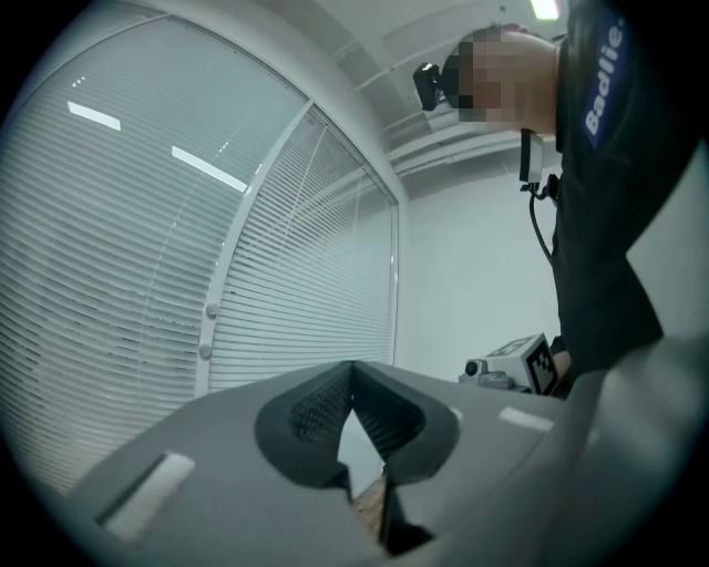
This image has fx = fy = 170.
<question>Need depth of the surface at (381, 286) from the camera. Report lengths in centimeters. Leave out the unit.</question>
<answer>99.8</answer>
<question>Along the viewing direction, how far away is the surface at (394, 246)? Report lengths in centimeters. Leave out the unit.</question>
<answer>115.0</answer>
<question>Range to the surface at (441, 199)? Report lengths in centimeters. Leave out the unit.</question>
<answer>129.7</answer>
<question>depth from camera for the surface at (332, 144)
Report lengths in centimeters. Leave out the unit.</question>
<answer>74.2</answer>
